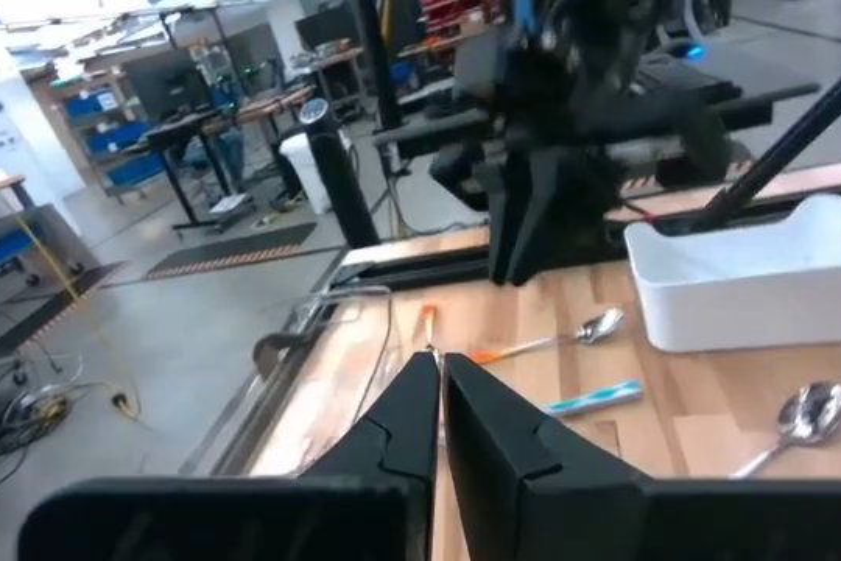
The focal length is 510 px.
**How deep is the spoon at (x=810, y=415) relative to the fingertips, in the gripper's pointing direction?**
Approximately 21.4 centimeters

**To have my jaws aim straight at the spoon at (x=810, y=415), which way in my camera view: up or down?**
Down

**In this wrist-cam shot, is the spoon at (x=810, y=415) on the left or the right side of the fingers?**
Right

